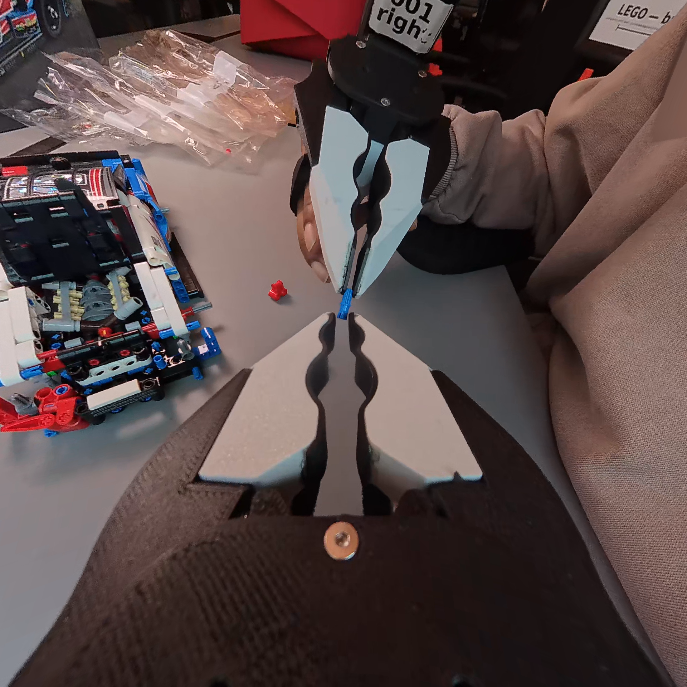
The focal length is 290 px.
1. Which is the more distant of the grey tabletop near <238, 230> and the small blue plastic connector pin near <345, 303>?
the grey tabletop
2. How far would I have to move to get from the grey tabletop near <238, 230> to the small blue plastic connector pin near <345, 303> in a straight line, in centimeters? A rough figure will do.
23 cm
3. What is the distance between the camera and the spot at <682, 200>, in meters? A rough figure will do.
0.16 m
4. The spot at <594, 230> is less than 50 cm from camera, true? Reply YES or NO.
YES
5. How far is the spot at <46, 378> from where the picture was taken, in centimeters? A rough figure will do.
17 cm
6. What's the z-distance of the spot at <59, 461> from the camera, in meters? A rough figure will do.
0.16 m
